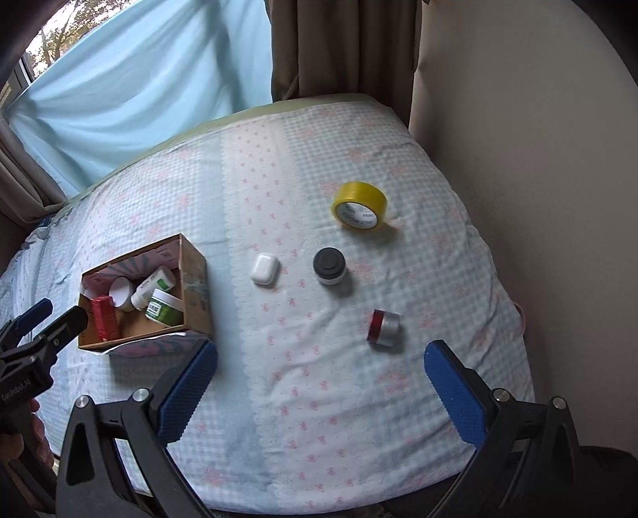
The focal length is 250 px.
**Question:** I want to know how far the spot at (x=176, y=177) is from the camera. Measure in m. Answer in JSON.
**Answer:** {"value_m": 0.546}

**Question:** Quick one: depth of the spot at (x=237, y=425), in m? Answer in JSON.
**Answer:** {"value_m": 0.329}

**Question:** Find the depth of the spot at (x=184, y=158). Measure in m. Answer in JSON.
**Answer:** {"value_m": 0.571}

**Question:** Depth to the spot at (x=311, y=120), please. Measure in m. Answer in JSON.
**Answer:** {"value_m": 0.581}

